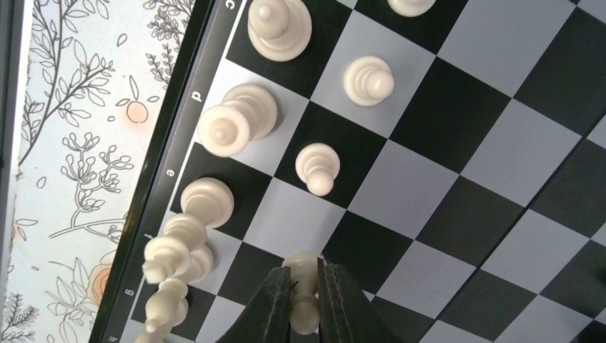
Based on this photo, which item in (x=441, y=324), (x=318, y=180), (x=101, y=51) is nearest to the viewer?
(x=318, y=180)

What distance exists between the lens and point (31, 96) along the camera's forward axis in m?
0.12

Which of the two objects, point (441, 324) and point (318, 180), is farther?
point (441, 324)

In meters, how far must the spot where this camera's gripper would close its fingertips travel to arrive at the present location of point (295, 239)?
0.03

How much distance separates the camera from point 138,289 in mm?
136

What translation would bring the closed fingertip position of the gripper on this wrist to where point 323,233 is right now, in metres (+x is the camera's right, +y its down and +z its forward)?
(0.006, -0.010, 0.029)

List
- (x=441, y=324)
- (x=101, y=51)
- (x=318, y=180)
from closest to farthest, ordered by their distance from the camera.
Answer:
(x=318, y=180) < (x=101, y=51) < (x=441, y=324)

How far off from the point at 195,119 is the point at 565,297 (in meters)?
0.17

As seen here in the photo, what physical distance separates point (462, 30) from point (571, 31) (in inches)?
1.39

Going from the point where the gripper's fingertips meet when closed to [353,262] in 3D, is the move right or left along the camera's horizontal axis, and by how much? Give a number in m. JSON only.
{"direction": "right", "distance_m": 0.019}

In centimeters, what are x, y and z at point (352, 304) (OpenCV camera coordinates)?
(1.1, 2.9, 6.7)

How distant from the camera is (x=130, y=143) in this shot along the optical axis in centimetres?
13.0

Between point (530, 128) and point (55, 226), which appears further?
point (55, 226)

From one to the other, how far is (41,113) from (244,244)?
0.10 metres

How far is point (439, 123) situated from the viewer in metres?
0.11

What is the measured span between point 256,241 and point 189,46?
7.6 centimetres

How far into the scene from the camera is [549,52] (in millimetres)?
101

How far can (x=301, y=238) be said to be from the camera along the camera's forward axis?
12.5 cm

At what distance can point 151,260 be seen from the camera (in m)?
0.08

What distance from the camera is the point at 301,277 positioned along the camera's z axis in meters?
0.10

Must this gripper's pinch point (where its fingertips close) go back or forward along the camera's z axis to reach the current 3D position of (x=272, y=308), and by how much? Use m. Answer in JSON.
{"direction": "back", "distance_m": 0.029}

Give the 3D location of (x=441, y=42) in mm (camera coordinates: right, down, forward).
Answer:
(45, -43, 100)

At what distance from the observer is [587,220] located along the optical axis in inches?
4.79

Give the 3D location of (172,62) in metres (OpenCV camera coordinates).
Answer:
(-0.051, -0.043, 0.119)

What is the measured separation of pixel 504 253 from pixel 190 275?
12.8 centimetres

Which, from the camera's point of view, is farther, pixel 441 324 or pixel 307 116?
pixel 441 324

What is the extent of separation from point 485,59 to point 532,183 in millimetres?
52
